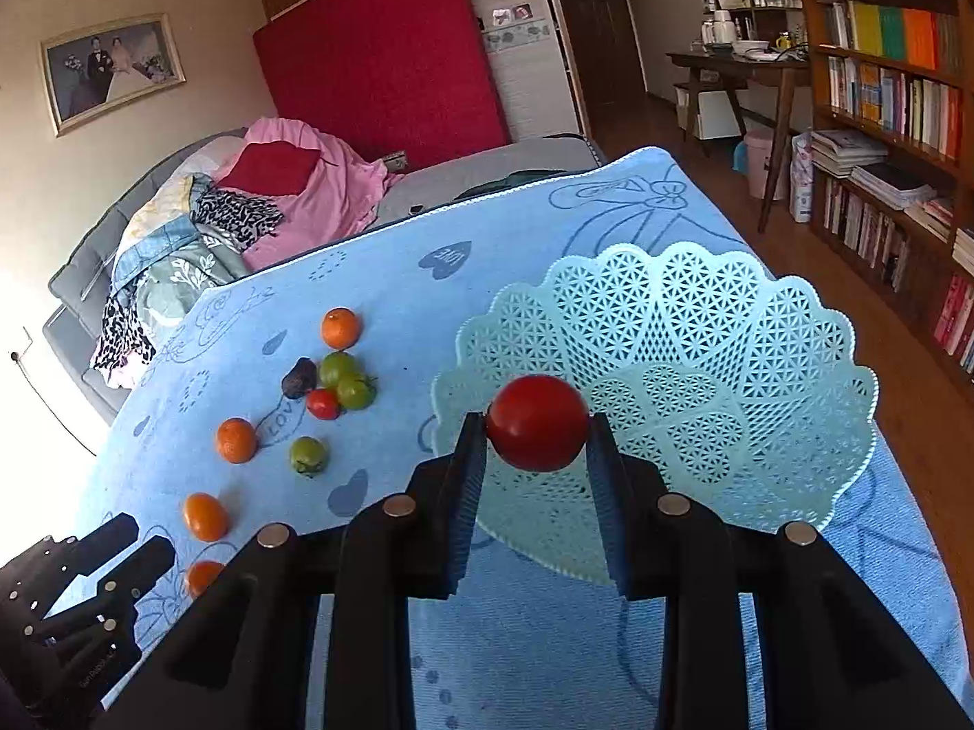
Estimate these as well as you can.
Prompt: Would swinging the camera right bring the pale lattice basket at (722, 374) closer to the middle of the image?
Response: Yes

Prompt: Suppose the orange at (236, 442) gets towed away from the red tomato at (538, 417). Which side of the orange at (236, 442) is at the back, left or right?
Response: Right

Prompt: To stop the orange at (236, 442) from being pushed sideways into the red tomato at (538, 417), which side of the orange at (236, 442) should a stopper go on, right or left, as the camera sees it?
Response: Right

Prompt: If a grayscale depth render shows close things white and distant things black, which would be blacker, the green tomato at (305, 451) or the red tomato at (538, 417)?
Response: The green tomato

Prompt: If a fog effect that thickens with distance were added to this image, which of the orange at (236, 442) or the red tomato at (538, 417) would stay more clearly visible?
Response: The red tomato

